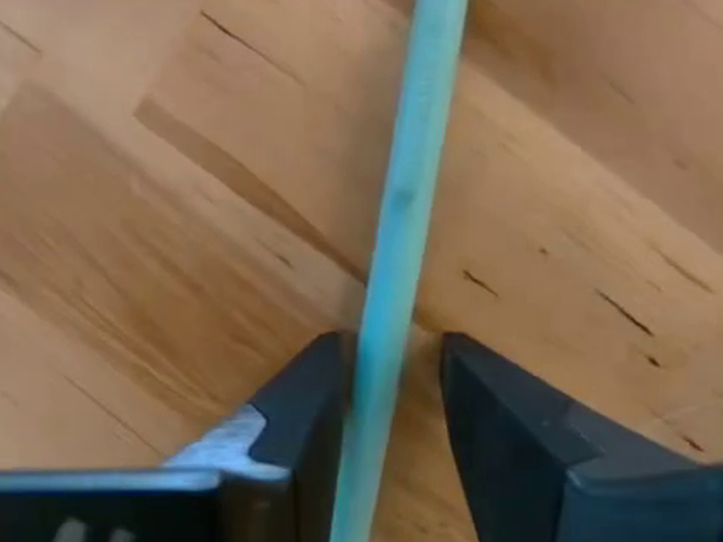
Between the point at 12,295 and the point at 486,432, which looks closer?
the point at 486,432

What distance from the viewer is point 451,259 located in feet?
0.353

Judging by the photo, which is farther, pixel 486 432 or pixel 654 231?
pixel 654 231

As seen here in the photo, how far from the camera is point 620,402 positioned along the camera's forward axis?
0.364 ft

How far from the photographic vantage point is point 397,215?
0.097m

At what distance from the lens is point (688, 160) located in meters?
0.106

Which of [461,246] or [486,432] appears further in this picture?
[461,246]

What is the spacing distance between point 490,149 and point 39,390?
102 millimetres

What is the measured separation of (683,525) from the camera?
1.64 inches

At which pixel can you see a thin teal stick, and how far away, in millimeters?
(400, 209), 96 millimeters

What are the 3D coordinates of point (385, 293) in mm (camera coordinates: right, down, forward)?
(4, 4, 98)

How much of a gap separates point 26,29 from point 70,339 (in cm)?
6.0

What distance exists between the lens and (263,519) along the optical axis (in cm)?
4.4

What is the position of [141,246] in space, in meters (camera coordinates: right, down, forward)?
(-0.043, -0.005, 0.106)

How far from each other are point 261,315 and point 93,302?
0.110ft

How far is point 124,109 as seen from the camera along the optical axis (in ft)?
0.339

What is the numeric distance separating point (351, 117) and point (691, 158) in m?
0.066

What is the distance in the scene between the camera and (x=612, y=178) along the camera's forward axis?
0.348ft
